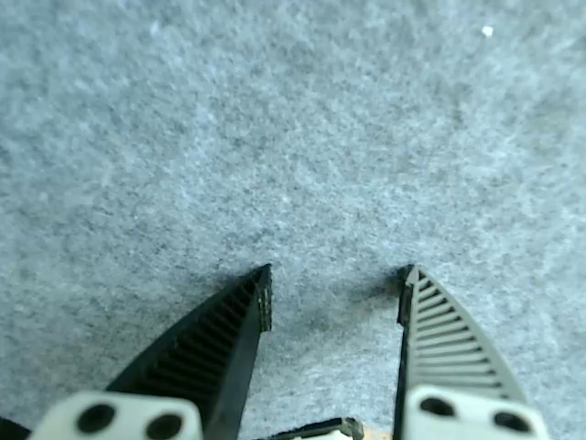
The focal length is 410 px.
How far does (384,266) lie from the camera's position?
142mm

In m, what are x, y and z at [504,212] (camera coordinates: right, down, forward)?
(0.066, -0.002, 0.130)

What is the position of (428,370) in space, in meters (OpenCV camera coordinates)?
(0.030, 0.033, 0.091)

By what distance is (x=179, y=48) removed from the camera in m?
0.105

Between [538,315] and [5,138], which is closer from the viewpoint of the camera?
[5,138]

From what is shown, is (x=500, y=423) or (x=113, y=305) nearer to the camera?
(x=500, y=423)

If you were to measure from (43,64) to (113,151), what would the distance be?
0.027m

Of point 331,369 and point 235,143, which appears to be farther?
point 331,369

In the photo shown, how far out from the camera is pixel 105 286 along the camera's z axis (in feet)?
0.482

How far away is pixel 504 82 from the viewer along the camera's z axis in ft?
0.353

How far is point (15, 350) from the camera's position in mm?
164

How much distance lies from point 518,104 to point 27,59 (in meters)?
0.129

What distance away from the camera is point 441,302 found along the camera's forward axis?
11.6cm

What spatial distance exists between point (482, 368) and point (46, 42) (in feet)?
0.426

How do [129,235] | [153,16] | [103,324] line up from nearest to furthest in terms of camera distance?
[153,16] → [129,235] → [103,324]

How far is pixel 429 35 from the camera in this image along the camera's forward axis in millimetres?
102

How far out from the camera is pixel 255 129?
11.5 cm

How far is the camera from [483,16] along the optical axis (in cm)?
9.9

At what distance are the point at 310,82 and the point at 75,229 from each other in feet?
0.290

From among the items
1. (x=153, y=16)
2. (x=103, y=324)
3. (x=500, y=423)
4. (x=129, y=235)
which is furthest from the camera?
(x=103, y=324)

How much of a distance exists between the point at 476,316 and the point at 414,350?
2.81 inches

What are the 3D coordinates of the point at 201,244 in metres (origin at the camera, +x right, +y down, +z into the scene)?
(-0.030, 0.008, 0.137)

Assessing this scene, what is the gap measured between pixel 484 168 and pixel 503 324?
70mm
